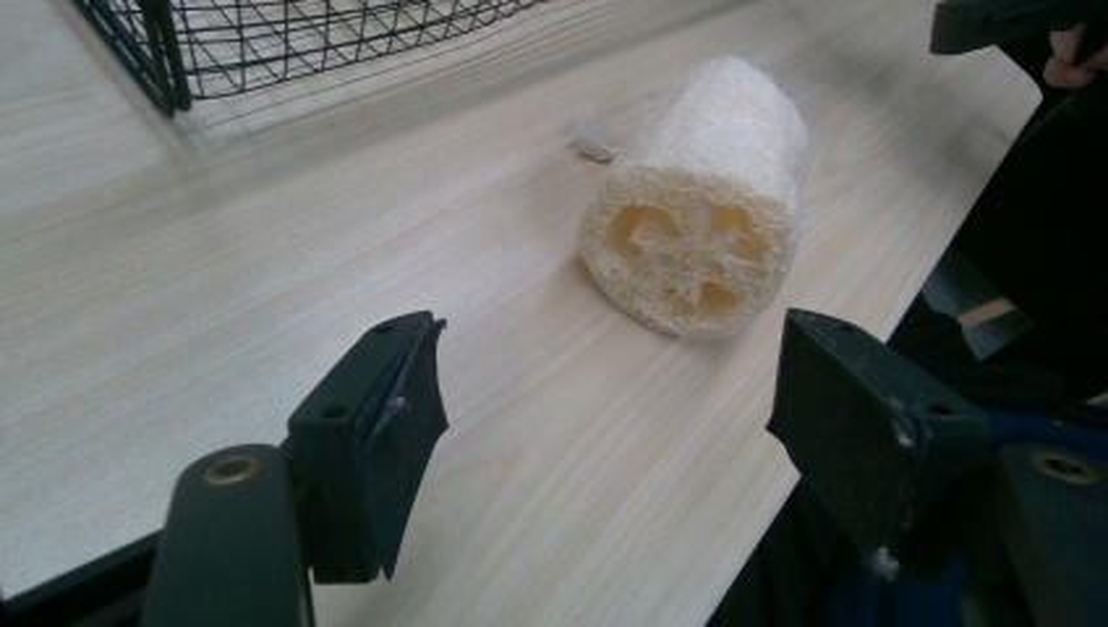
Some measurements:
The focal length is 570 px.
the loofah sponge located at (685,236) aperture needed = 5.5 centimeters
